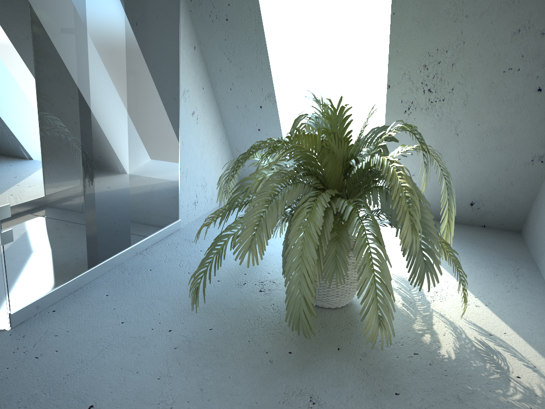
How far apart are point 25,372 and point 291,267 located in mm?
914

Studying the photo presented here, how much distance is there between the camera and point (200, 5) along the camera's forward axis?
2.54 m

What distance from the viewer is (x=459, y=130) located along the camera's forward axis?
2670mm

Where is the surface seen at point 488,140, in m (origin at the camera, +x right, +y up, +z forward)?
(1.22, 0.36, 2.67)

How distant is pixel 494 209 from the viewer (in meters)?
3.08

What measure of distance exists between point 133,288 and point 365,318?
1.01 metres

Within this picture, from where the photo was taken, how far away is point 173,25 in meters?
2.46

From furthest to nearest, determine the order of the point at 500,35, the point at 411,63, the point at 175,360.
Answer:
the point at 411,63 > the point at 500,35 > the point at 175,360

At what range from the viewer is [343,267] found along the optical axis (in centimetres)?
173

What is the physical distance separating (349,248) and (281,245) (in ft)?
3.23

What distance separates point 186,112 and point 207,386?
5.50 feet

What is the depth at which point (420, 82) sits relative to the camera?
98.5 inches

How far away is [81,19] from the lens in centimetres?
183

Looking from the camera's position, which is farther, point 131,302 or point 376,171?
point 131,302

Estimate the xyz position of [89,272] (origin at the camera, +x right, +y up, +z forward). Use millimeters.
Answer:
(-815, -302, 2097)

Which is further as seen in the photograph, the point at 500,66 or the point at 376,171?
the point at 500,66

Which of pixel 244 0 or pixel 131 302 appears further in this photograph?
pixel 244 0

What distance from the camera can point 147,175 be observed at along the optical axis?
243 cm

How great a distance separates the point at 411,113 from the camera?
2.68 metres

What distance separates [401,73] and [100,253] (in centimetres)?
176

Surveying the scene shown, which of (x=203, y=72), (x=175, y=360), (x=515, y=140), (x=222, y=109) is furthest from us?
(x=222, y=109)

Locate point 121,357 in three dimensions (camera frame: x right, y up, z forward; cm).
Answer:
(-51, -52, 160)

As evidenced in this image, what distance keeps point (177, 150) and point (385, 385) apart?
1.72m
